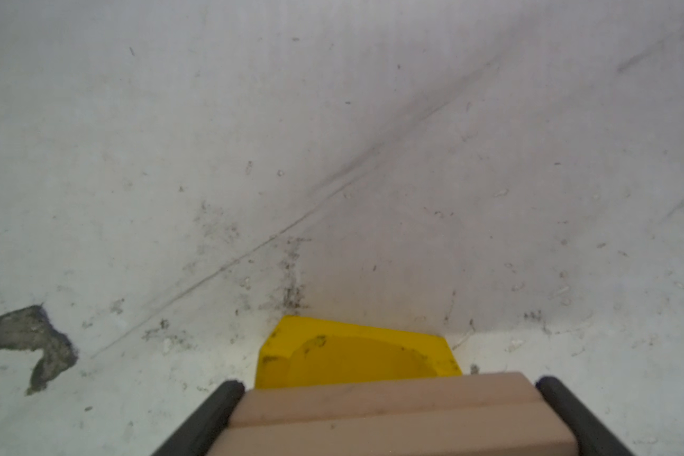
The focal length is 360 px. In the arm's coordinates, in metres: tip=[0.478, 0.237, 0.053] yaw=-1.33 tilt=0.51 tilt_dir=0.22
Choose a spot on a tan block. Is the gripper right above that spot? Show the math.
Tan block: at (388, 440)
Going straight down, the gripper lands at: (382, 396)
Gap right in the picture ~ 0.001 m
Gap up in the picture ~ 0.004 m
Picture right, in the arm's axes = (cos(yaw), sin(yaw)) = (cos(-1.33), sin(-1.33)) = (0.238, -0.971)
Picture up, in the arm's axes = (-sin(yaw), cos(yaw)) = (0.971, 0.238)
Move = gap right * picture right + gap up * picture up = 0.001 * (0.238, -0.971) + 0.004 * (0.971, 0.238) = (0.004, 0.000) m
Target = tip + move = (0.478, 0.237) + (0.004, 0.000) = (0.482, 0.237) m
Distance to move = sqrt(0.004**2 + 0.000**2) = 0.004 m
Lined up (within 0.02 m)? 0.004 < 0.02, so yes
